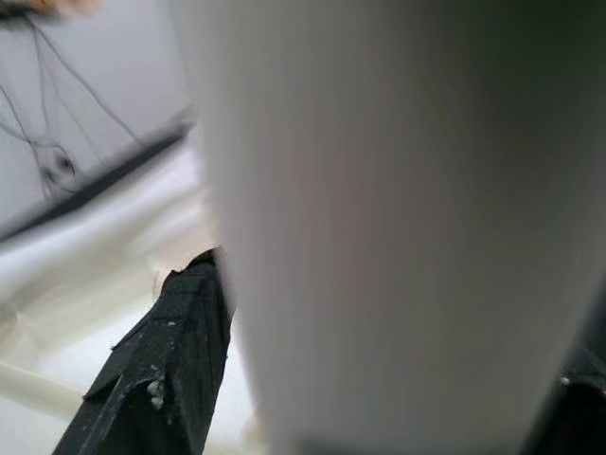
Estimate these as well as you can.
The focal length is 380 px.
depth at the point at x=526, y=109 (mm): 68
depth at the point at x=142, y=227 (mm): 354
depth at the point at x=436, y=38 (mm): 64
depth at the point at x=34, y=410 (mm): 233
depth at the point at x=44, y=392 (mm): 243
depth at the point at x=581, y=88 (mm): 67
